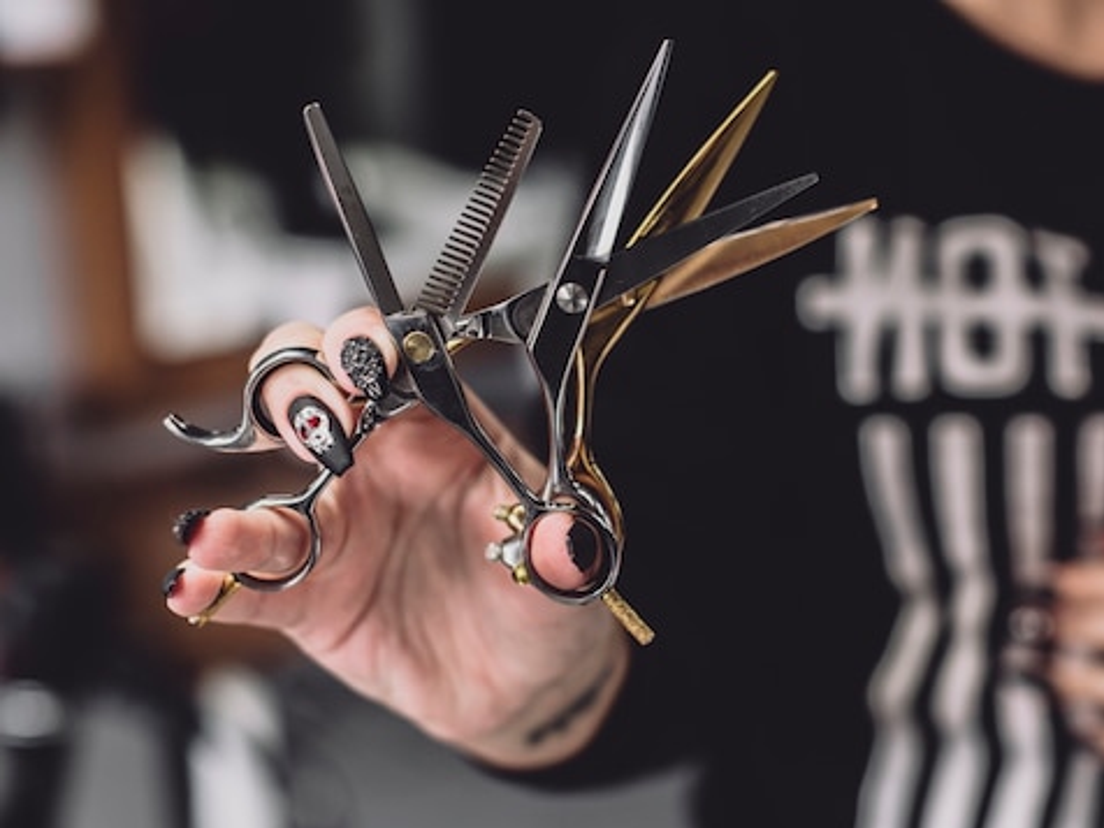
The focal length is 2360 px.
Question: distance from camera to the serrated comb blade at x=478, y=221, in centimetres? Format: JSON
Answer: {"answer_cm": 60.8}

